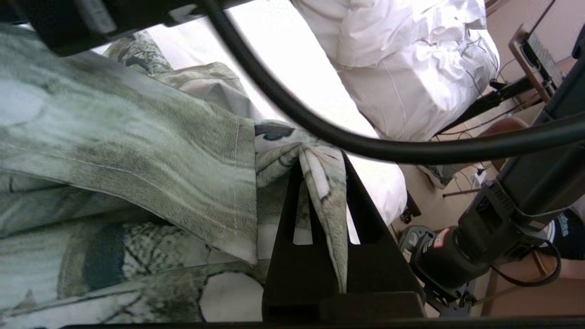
Q1. From the viewpoint of this shot, is the point at (510,308) under 2 m away? True or false?
A1. true

Q2. From the viewpoint of this shot, is the point at (396,207) under 0.25 m away? True or false?
A2. false

Q3. From the viewpoint of this shot, is the point at (444,265) under 0.2 m away? True or false?
A3. false

Q4. From the viewpoint of this shot, is the point at (357,79) under 0.6 m away? True or false?
A4. false

Q5. From the viewpoint of this shot, is the point at (503,224) under 0.55 m away? True or false?
A5. true

